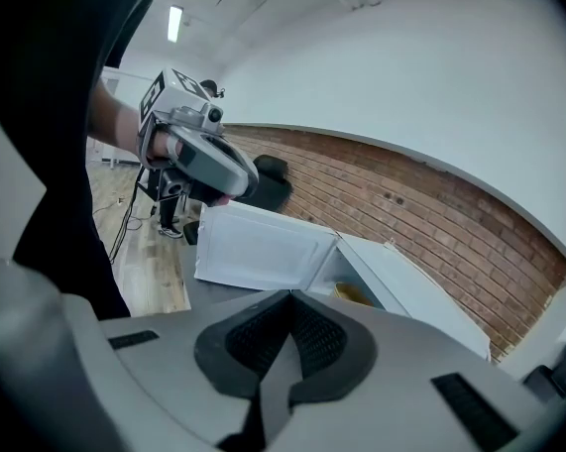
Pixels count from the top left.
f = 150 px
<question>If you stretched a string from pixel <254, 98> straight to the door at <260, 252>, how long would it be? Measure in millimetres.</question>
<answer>1861 millimeters</answer>
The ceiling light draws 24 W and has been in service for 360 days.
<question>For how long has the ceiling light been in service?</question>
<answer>The ceiling light has been in service for 360 days.</answer>
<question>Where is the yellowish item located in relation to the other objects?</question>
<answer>The yellowish item is inside the open white box-like unit.</answer>
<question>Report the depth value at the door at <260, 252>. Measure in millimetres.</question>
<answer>392 millimeters</answer>
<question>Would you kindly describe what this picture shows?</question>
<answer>A wide-angle view from a gripper shows a person's hand holding a grey and white device with black-and-white markers, in a room with a partly brick wall and a wooden-looking floor.</answer>
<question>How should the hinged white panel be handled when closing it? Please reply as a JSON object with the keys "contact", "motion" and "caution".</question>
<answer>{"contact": "the free edge, away from the hinge", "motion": "swing it slowly about its hinge", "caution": "ensure that no hand or gripper is in the way before closing"}</answer>
